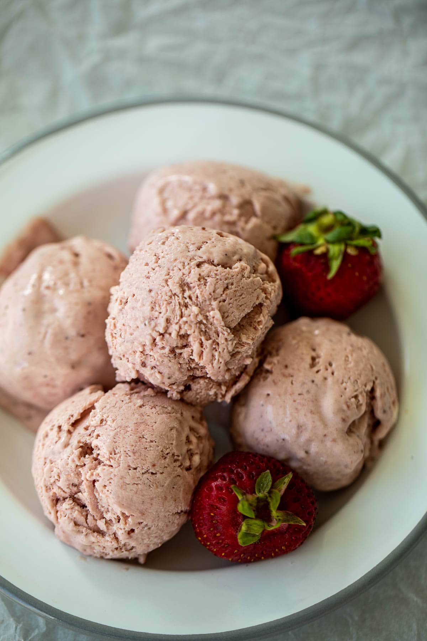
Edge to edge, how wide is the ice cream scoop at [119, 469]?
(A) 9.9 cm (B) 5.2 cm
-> (B) 5.2 cm
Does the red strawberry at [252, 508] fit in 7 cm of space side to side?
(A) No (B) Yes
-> (B) Yes
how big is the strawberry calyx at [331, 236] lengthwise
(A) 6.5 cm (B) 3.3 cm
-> (B) 3.3 cm
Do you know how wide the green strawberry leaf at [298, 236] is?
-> 0.6 cm
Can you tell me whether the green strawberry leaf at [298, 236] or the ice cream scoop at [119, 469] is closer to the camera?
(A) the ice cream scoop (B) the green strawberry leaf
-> (A) the ice cream scoop
